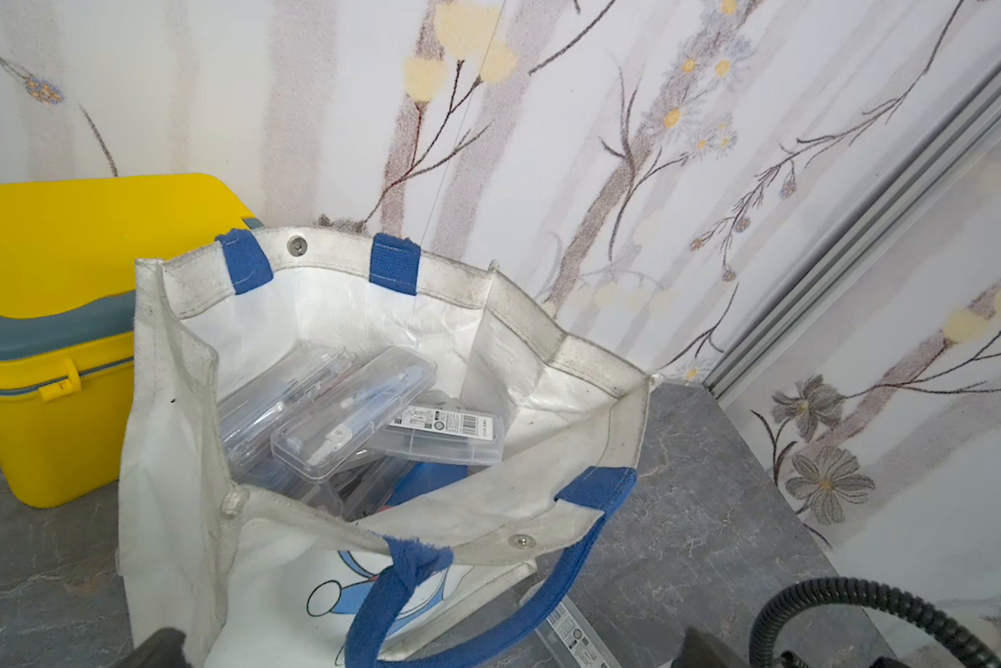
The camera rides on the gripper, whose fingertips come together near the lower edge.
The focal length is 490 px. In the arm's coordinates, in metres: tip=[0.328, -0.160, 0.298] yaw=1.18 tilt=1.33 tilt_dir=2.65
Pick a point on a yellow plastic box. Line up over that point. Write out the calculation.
Yellow plastic box: pixel (45, 258)
Spot straight below the gripper: below the image
Error right in the image: about -0.197 m
Error up in the image: about 0.225 m
Image right, in the arm's axes = (cos(yaw), sin(yaw)) = (cos(1.18), sin(1.18)) = (0.381, 0.925)
Image up, in the arm's axes = (-sin(yaw), cos(yaw)) = (-0.925, 0.381)
Move = error right * image right + error up * image up = -0.197 * (0.381, 0.925) + 0.225 * (-0.925, 0.381) = (-0.283, -0.097) m
New position = tip + move = (0.328, -0.160) + (-0.283, -0.097) = (0.045, -0.257) m
Length of the move = sqrt((-0.283)^2 + (-0.097)^2) = 0.299 m
Lined up before moving (within 0.02 m)? 0.299 >= 0.02, so no
